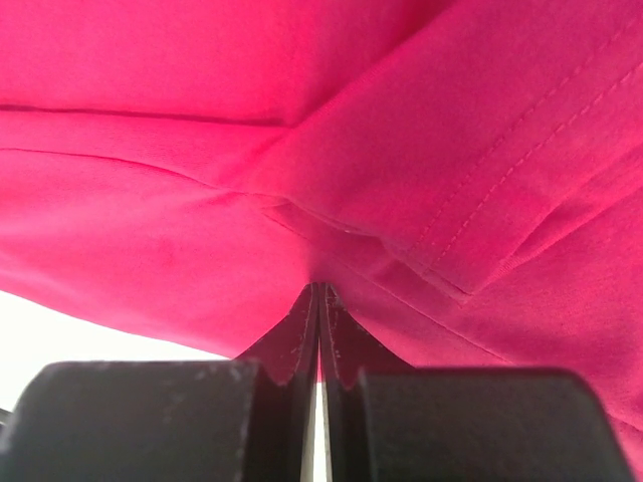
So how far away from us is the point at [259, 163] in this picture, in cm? 12.3
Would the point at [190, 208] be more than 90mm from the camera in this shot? Yes.
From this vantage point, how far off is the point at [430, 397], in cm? 3.2
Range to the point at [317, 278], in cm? 14.7
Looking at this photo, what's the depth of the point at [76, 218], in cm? 17.0
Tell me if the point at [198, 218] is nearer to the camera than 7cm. No.
